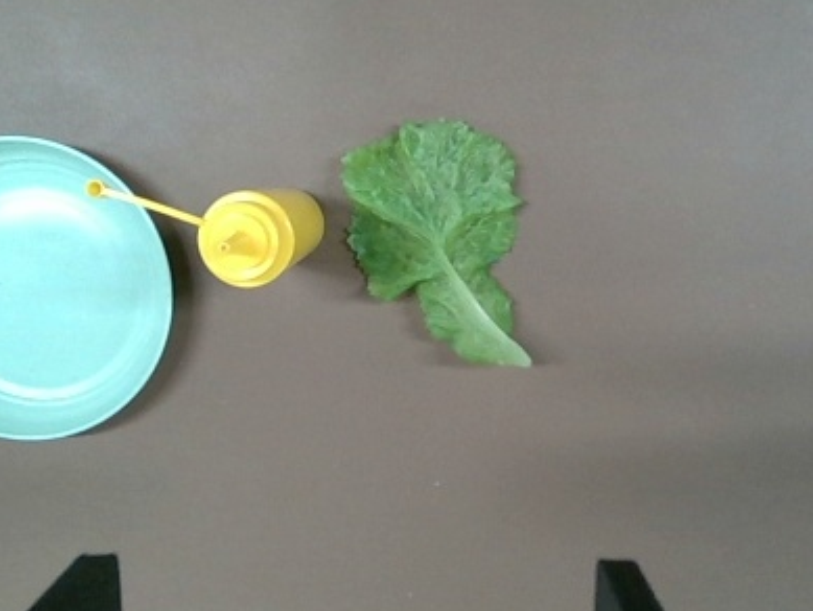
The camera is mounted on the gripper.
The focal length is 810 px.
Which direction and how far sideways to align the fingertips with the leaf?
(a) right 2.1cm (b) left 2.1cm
a
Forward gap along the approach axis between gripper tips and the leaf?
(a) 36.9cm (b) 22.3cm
a
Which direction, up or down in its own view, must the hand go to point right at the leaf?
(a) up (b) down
a
